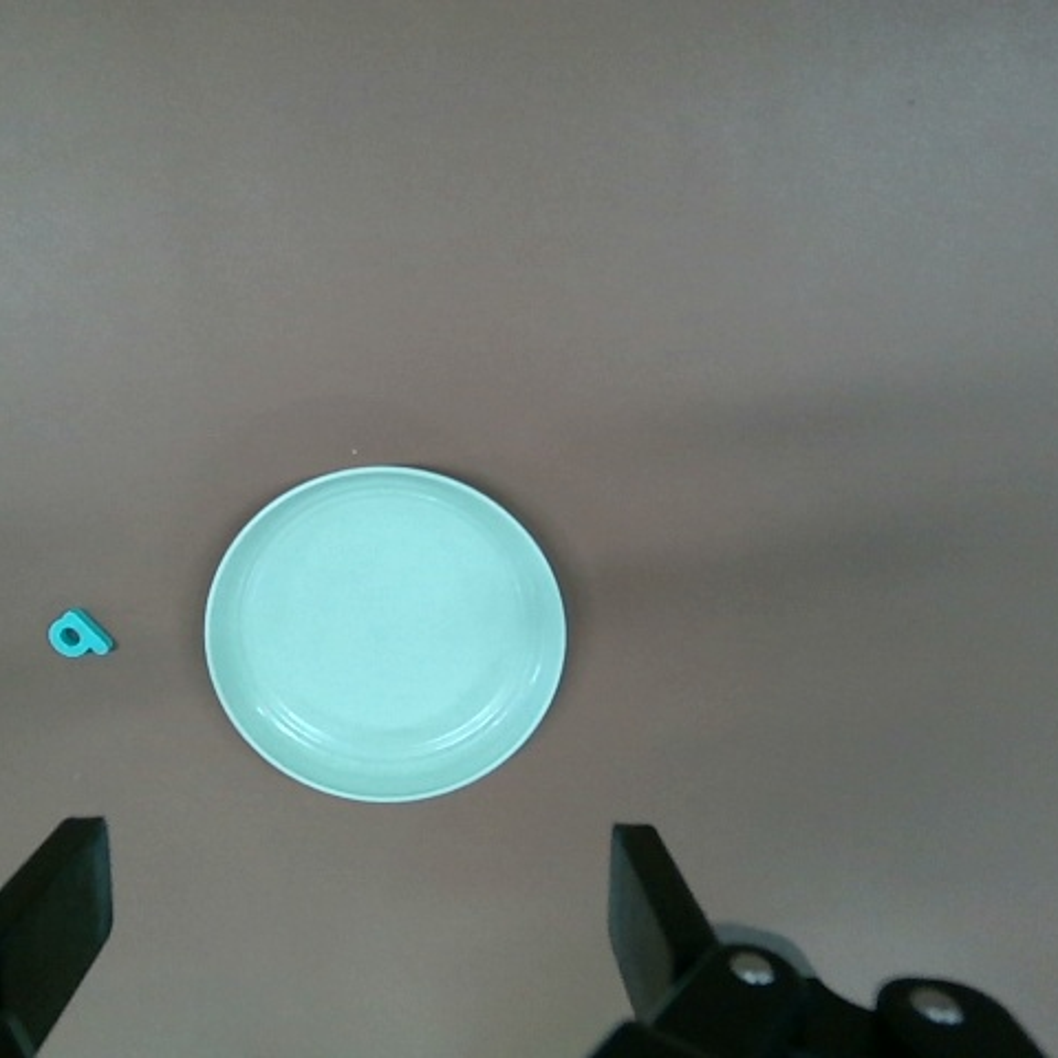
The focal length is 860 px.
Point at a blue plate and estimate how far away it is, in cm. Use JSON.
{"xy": [386, 622], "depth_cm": 49.0}
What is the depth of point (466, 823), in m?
0.53
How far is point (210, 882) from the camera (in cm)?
53.9
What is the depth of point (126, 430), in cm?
46.2
